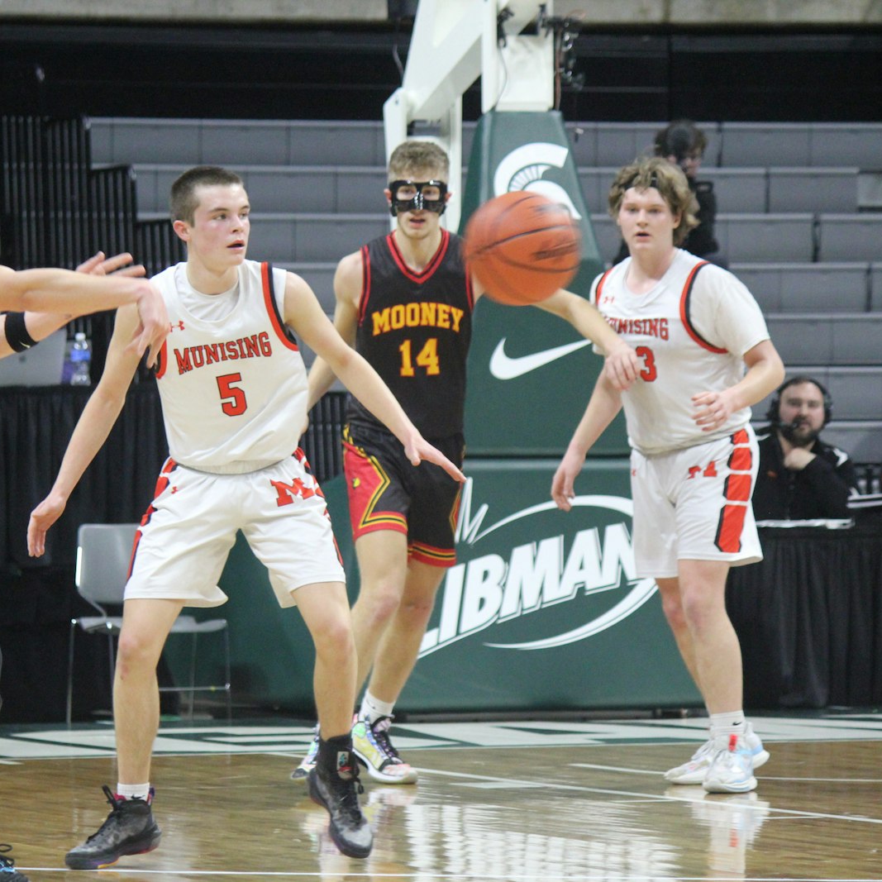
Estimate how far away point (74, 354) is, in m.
18.75
